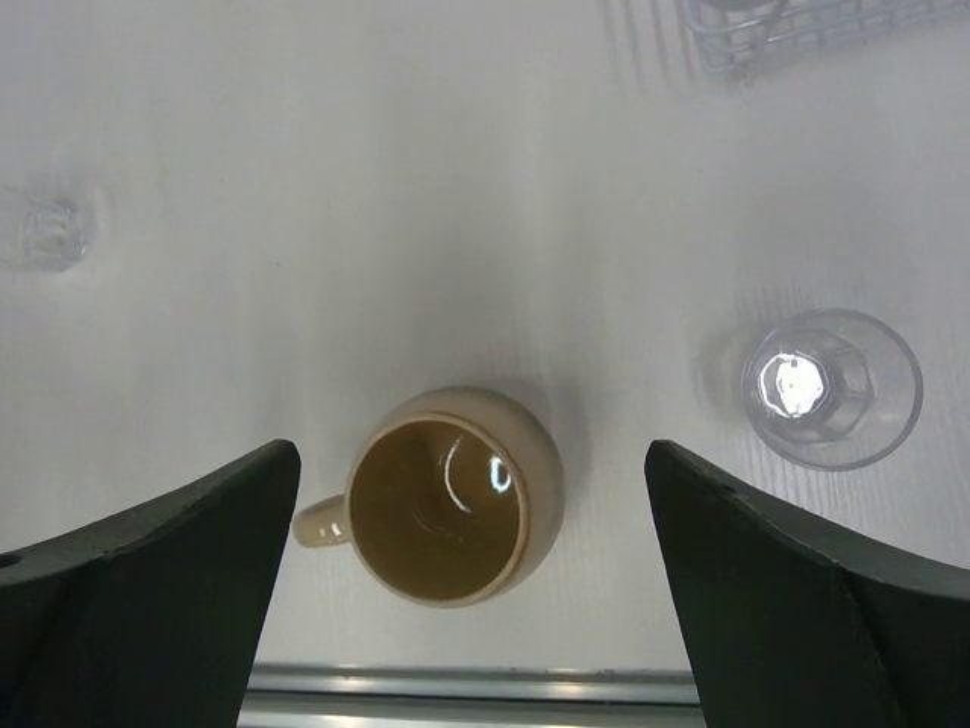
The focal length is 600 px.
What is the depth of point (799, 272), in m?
0.296
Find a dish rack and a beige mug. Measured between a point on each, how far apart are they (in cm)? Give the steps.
Dish rack: pixel (738, 41), depth ≈ 30.2 cm
Beige mug: pixel (449, 507), depth ≈ 32.5 cm
Difference in the image plane ≈ 28.6 cm
Depth difference = 32.5 − 30.2 = 2.3 cm
Straight-line distance = √(difference in the image plane² + depth difference²) = √(28.6² + 2.3²) = 28.7 cm
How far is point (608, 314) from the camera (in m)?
0.321
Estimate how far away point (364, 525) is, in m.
0.271
